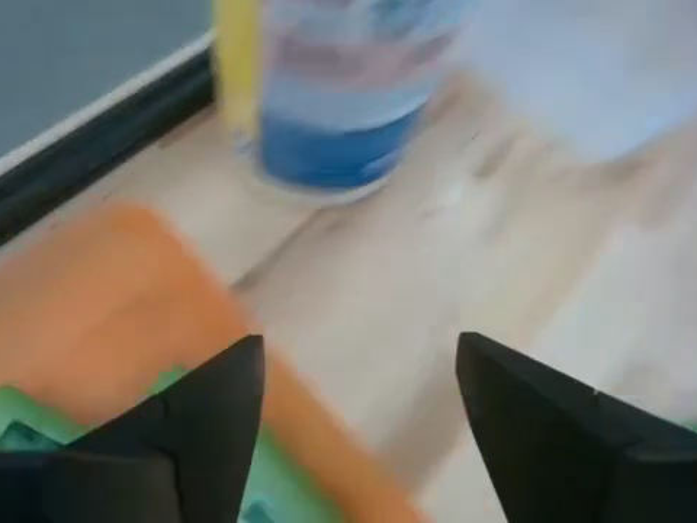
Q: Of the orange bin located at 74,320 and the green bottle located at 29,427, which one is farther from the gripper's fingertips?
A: orange bin
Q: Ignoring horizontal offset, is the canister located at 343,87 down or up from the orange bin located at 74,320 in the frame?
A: up
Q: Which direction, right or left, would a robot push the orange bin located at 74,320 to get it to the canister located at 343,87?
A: right
